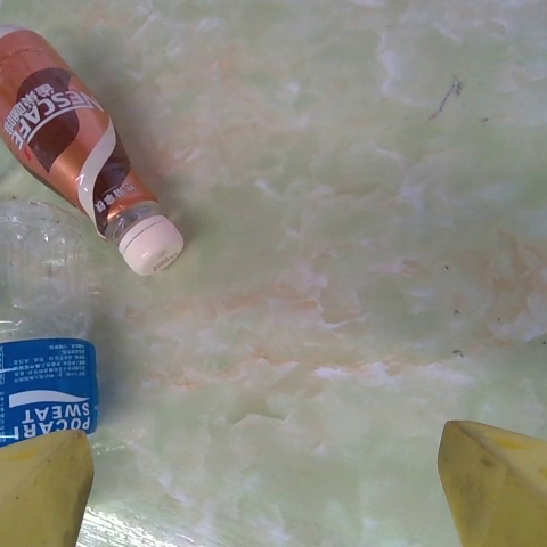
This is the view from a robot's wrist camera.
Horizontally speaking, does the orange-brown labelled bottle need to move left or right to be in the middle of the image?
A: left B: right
B
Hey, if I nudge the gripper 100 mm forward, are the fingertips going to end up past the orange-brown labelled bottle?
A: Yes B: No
B
